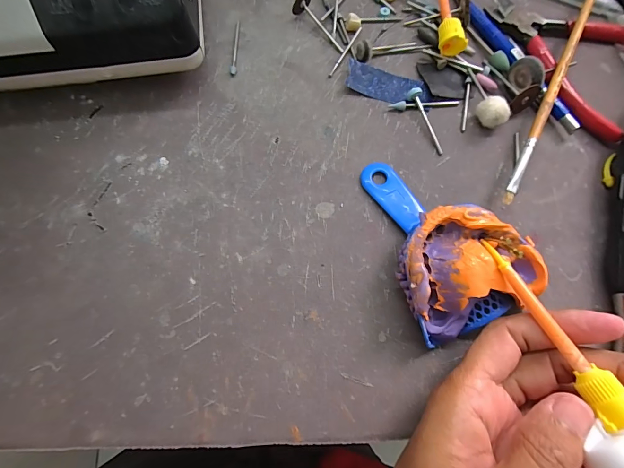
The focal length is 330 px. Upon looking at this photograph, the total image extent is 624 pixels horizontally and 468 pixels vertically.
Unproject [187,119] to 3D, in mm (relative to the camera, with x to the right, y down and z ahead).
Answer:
(-80, -74, 215)

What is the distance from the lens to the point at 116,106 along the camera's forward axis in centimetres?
21.6

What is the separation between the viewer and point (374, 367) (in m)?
0.178

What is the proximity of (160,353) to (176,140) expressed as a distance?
0.127 meters

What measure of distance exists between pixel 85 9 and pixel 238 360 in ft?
0.644

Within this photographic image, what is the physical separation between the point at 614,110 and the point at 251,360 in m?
0.282

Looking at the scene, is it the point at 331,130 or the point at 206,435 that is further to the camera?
the point at 331,130

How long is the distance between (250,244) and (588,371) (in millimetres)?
168

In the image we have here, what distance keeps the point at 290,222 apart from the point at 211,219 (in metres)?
0.047

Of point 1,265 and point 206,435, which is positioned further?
point 1,265

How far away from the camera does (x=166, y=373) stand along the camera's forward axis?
17.5 centimetres

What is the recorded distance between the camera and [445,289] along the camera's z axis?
170 millimetres

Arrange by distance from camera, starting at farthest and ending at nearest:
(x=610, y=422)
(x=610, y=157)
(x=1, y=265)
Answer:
(x=610, y=157) > (x=1, y=265) > (x=610, y=422)

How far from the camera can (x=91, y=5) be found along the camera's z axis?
0.552 feet

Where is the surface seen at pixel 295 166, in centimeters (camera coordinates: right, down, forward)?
(-1.0, -4.3, 20.9)

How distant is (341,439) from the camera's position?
169 mm

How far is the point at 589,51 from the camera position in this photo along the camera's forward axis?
238 millimetres

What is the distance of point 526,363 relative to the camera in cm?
15.5

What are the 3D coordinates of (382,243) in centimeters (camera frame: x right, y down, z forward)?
(4.2, 0.6, 19.7)

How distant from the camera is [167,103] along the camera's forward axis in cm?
21.8

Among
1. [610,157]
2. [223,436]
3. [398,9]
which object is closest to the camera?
[223,436]

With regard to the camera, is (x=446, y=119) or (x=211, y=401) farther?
(x=446, y=119)

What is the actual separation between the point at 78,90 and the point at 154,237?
0.381 feet
